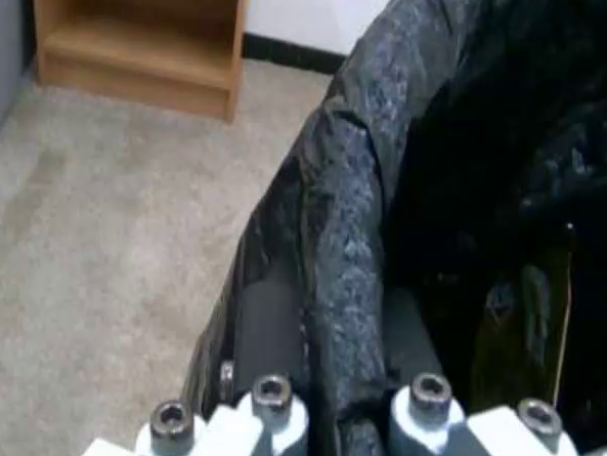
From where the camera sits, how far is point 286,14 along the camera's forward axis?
4.283 ft

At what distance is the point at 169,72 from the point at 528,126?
0.929 m

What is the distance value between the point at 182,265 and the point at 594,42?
62.6 cm

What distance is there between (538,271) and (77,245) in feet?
2.141

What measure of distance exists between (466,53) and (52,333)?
583mm

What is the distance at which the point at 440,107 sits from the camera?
149mm

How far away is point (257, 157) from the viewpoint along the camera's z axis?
3.256 feet

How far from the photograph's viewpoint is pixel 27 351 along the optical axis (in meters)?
0.564

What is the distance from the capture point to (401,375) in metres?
0.097

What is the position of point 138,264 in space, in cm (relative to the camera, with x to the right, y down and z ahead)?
(-23.7, 4.0, 70.9)

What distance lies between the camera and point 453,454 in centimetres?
8.1

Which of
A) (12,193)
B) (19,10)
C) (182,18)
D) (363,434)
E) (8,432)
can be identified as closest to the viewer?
(363,434)

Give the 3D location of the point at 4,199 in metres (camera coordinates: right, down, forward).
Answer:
(-0.456, -0.034, 0.740)

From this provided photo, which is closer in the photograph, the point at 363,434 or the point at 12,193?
the point at 363,434

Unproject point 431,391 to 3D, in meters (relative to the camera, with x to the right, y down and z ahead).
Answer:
(0.024, 0.023, 0.092)

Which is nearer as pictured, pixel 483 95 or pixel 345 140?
pixel 345 140

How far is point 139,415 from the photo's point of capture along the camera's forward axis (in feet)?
1.770

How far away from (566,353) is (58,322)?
22.41 inches

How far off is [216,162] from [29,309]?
0.421 metres

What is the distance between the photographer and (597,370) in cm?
21.8

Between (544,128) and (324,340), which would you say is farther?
(544,128)

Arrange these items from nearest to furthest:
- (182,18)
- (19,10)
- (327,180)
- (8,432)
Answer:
(327,180) → (8,432) → (19,10) → (182,18)

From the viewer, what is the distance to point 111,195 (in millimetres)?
804
